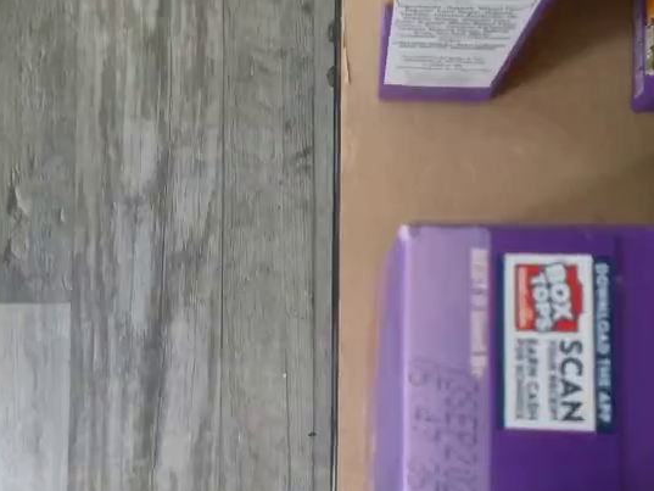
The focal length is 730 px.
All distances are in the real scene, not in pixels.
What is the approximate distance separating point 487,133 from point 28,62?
0.24 metres

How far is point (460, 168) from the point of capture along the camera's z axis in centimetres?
30.8

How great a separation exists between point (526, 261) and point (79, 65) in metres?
0.34

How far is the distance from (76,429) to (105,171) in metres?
0.13

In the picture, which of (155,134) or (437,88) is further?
(155,134)

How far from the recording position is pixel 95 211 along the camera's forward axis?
382 millimetres

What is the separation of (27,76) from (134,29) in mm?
60

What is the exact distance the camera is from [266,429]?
37.0 centimetres

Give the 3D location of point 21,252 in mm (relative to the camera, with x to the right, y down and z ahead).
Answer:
(-155, 4, 382)

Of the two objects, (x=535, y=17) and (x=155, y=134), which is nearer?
(x=535, y=17)

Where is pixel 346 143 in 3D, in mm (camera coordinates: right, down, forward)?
(8, -43, 312)

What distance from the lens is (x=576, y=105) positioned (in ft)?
1.01

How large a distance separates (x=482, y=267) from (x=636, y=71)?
0.23 m

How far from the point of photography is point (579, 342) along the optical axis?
103 millimetres

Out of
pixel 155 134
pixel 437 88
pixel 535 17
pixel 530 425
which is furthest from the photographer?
pixel 155 134

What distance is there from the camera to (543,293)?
0.341 ft

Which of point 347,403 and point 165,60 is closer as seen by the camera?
point 347,403

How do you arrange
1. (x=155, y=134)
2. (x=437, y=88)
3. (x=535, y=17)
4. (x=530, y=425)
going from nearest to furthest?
(x=530, y=425)
(x=535, y=17)
(x=437, y=88)
(x=155, y=134)

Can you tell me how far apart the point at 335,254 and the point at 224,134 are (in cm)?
10.7

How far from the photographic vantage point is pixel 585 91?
307mm

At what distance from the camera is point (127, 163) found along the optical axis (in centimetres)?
38.4

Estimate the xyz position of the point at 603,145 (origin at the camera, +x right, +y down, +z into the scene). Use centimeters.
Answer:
(11.5, -4.2, 30.5)

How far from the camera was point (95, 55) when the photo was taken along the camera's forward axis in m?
0.39
